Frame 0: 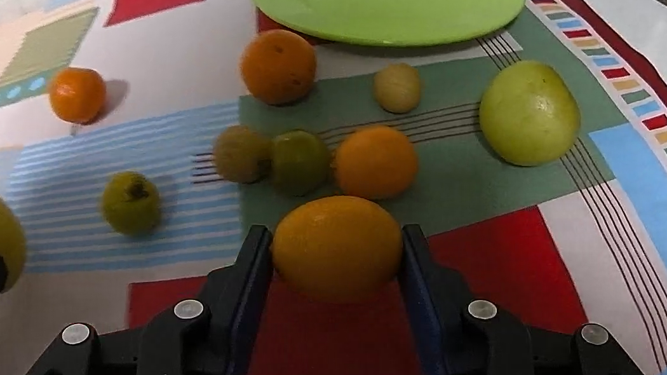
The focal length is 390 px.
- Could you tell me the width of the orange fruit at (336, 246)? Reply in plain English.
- The orange fruit at (336, 246): about 3.7 cm.
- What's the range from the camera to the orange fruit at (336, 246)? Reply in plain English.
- 10.2 cm, roughly.
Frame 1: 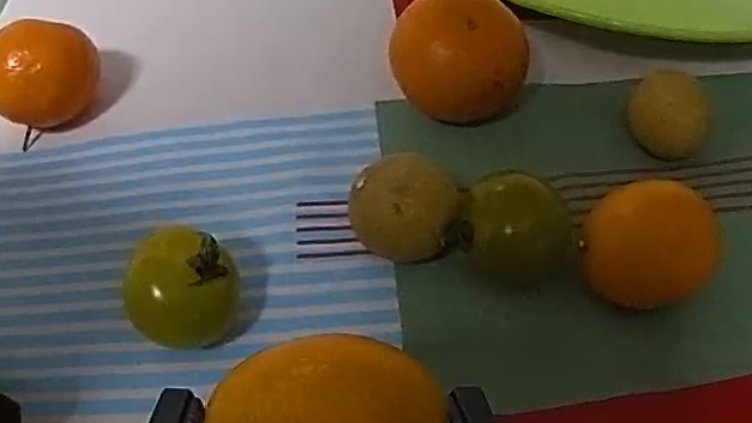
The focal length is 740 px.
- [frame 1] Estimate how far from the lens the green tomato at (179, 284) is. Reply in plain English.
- The camera is 16.5 cm from the green tomato at (179, 284).
